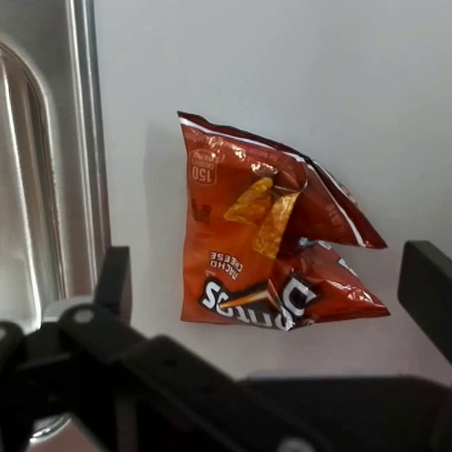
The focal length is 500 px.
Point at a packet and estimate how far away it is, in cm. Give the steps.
Location: (236, 239)
Opposite edges: (282, 144), (285, 331)
Size in pixels = √((285 − 282)² + (331 − 144)²) = 187 px
Actual size ≈ 10.7 cm
Distance = focal length × actual size ÷ size in pixels = 500 × 10.7 ÷ 187 = 28.6 cm
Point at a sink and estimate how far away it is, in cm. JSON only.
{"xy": [76, 136], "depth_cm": 30.0}
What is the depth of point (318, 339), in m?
0.415
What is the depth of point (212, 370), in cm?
9.0
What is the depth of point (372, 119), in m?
0.338
